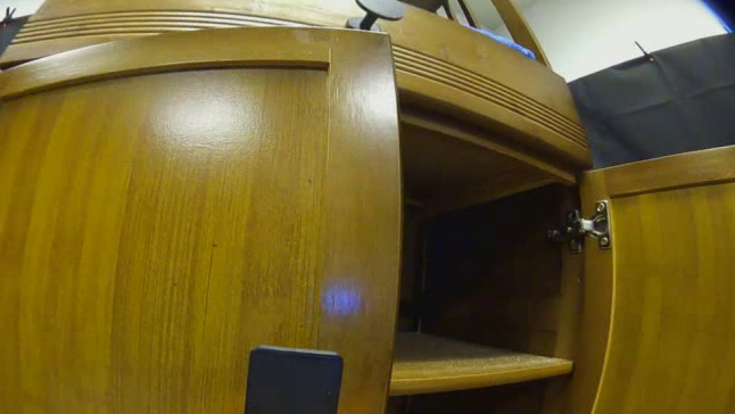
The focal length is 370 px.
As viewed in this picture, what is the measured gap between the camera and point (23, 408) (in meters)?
0.105

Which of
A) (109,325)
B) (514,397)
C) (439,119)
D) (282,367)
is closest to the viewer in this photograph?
(282,367)

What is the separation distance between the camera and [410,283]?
0.628 meters

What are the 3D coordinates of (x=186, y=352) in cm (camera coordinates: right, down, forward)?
(-8.3, 7.6, 14.1)

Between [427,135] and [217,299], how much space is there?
9.09 inches

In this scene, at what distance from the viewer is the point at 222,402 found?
0.446 feet

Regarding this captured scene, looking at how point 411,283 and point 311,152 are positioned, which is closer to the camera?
point 311,152

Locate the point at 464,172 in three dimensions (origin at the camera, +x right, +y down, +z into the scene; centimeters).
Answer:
(11.0, -4.7, 40.0)

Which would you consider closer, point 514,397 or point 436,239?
point 514,397

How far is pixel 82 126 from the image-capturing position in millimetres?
162

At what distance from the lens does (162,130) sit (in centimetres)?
16.6

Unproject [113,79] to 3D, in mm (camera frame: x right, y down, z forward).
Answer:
(-144, -99, 172)

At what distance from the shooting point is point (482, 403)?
41.4 cm

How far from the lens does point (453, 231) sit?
0.582m

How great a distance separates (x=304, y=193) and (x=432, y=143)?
0.616 ft

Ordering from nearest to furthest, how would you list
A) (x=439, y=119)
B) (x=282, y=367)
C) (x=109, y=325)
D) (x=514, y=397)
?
(x=282, y=367) < (x=109, y=325) < (x=439, y=119) < (x=514, y=397)

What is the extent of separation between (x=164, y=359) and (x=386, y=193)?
0.464ft

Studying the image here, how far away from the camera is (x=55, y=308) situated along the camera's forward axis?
0.431 ft

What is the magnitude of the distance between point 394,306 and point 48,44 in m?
0.311

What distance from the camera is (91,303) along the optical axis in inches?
5.42

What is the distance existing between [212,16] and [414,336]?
52.4 centimetres

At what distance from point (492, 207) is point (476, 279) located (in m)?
0.117

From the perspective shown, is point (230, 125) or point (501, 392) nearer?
point (230, 125)
